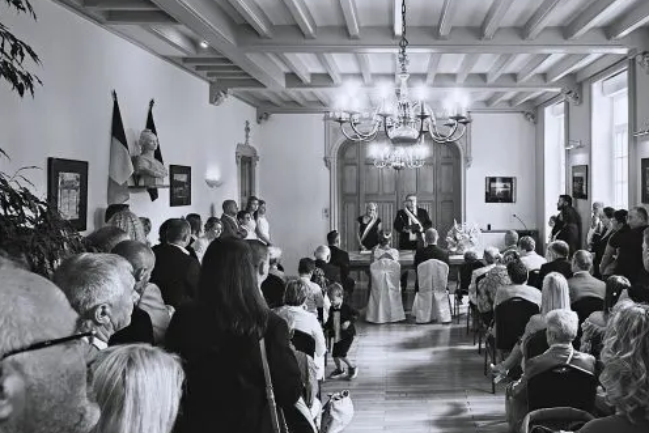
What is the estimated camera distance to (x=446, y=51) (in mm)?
7494

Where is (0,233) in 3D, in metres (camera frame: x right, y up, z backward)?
(-1.54, -0.07, -3.37)

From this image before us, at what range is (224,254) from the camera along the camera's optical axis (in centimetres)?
238

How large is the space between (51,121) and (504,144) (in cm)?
1035

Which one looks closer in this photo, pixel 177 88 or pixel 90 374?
pixel 90 374

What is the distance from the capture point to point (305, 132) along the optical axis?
561 inches

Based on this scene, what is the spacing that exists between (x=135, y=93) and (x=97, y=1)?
66.4 inches

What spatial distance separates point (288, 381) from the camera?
2.42 metres

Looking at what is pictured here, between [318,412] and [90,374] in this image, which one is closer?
[90,374]

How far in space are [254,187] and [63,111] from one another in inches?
322

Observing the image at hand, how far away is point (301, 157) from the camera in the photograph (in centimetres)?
1430

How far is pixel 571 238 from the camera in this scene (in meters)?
9.06

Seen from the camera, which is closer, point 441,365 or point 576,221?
point 441,365

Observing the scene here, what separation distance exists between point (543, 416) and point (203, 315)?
145cm

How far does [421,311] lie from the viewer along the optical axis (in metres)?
8.35

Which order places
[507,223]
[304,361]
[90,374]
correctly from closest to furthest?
[90,374], [304,361], [507,223]

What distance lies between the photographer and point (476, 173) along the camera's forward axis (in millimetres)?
13896

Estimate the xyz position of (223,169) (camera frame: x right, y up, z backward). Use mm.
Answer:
(-1686, 825, -11311)

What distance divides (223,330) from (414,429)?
296 cm

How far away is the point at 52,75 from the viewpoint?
568cm

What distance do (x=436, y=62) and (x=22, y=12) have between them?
5.69m

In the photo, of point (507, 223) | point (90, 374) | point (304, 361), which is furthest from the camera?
point (507, 223)

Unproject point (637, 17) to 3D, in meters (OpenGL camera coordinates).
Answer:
(3.28, 2.09, -6.21)
